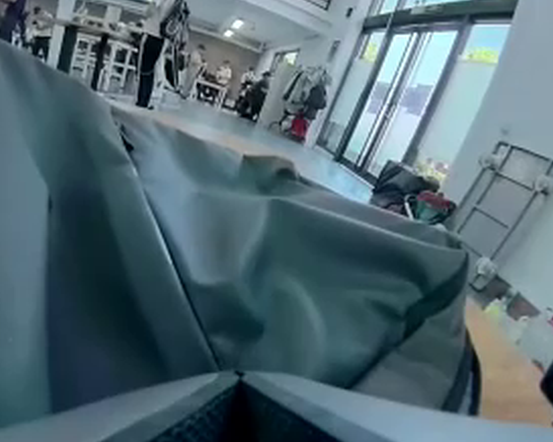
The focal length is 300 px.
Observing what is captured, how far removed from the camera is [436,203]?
2603 millimetres

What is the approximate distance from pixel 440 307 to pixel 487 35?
13.886 feet

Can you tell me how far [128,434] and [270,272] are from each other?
0.119 meters

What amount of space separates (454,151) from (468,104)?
22.44 inches

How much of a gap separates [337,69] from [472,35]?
242.8cm

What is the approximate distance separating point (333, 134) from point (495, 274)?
3.763m

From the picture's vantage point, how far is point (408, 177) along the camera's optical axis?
3.015 m

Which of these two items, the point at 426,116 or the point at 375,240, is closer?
the point at 375,240

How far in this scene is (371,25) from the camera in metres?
4.597

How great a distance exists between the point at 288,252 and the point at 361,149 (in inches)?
188.23

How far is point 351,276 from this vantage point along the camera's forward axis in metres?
0.190

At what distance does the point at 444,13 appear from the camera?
333.4cm

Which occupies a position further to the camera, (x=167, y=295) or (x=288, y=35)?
(x=288, y=35)

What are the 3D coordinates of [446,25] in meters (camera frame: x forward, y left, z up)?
(3.434, -2.305, 2.547)

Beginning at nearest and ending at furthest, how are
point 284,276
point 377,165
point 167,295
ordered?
point 167,295
point 284,276
point 377,165

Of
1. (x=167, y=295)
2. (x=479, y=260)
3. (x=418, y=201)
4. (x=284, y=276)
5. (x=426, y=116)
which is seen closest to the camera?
(x=167, y=295)

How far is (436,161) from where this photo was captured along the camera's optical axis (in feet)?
11.070

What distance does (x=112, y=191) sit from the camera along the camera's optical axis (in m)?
0.149

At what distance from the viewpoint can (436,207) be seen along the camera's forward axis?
258.4cm

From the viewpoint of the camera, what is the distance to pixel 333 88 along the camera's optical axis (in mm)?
5257

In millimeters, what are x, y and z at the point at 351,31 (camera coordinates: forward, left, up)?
(4799, -1365, 3267)

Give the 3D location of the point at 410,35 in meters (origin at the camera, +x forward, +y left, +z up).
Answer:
(4.032, -2.046, 2.731)

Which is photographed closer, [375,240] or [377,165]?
[375,240]
